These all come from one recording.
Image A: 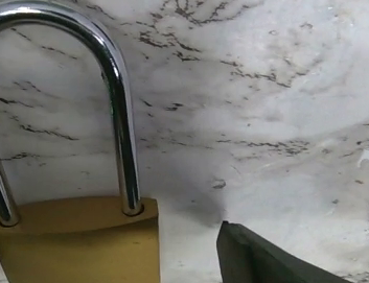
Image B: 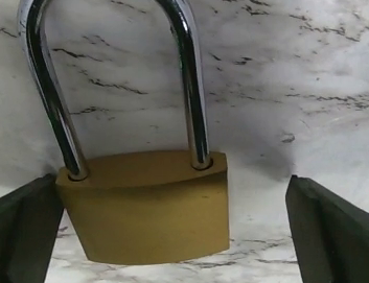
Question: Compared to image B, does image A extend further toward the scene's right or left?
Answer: right

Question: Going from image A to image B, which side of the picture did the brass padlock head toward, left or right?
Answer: right

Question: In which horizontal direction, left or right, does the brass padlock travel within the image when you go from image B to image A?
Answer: left

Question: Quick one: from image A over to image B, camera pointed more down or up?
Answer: down

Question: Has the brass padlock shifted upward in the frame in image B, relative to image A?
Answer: yes

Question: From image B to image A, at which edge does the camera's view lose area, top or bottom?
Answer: bottom

